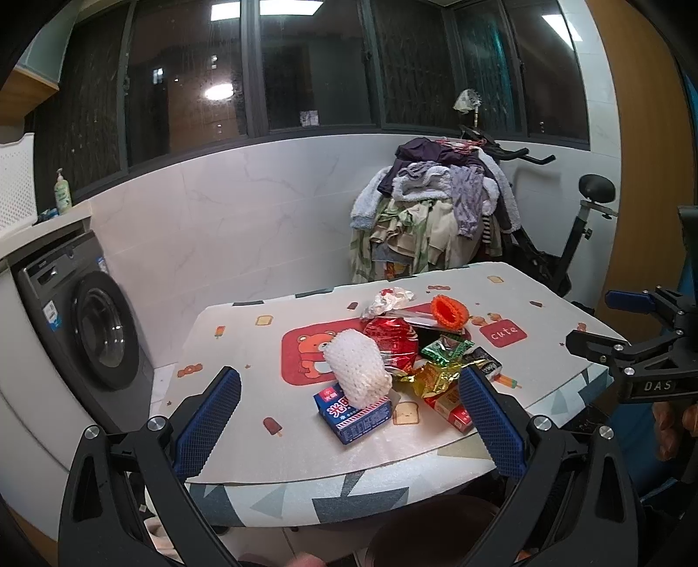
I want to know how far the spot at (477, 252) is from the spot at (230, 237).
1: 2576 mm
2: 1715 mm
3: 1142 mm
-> 3
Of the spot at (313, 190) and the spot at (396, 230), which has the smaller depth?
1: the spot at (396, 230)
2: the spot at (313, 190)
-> 1
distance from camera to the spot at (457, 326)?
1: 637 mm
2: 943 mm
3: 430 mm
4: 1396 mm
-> 3
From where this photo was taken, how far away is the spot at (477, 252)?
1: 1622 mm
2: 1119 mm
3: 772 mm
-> 2
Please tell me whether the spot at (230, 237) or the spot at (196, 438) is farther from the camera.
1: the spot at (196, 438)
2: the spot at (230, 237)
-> 2
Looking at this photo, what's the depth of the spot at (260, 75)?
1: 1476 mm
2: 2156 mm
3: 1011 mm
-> 3
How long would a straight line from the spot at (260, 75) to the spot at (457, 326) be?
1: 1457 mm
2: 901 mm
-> 1
